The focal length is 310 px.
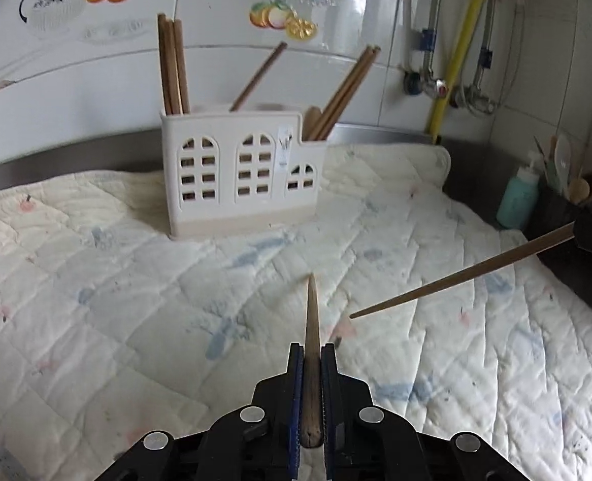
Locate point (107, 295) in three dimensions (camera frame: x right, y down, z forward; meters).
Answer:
(-0.178, 0.046, 0.252)

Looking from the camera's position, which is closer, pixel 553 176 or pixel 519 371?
pixel 519 371

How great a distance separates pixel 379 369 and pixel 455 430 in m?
0.075

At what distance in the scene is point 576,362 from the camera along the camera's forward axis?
20.8 cm

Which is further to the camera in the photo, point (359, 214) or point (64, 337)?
point (359, 214)

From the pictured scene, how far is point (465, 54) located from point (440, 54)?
0.046m

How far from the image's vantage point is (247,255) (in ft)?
1.071

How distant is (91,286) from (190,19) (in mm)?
341

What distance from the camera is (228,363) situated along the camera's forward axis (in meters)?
0.208

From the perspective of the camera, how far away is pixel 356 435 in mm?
67

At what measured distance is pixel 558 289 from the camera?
0.325m

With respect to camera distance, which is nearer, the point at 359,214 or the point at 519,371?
the point at 519,371

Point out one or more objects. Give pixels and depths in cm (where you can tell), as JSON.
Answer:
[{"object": "chopstick", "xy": [311, 311]}, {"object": "quilted mat", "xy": [107, 301], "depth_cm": 24.5}, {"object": "white holder", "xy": [235, 183], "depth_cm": 33.6}]

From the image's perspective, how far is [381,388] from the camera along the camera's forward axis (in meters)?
0.198

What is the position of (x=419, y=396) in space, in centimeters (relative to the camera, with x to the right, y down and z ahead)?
(8.9, 11.1, 19.2)

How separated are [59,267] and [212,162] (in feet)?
0.690

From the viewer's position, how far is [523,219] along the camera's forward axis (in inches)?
18.67

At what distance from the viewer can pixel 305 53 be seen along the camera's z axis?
39.5 centimetres
